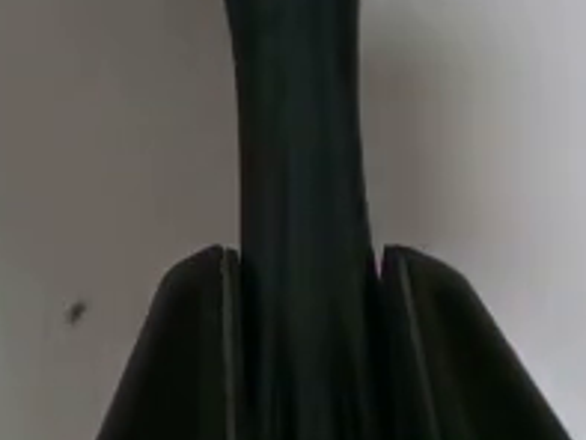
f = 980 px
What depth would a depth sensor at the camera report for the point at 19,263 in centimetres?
about 20.2 cm

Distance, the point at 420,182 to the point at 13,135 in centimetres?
about 8.7 cm

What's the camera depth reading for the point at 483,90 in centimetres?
about 21.4 cm

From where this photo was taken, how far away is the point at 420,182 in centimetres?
about 21.4 cm

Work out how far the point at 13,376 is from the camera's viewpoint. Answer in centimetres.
about 20.3 cm

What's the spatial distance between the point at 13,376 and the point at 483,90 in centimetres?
about 11.8 cm

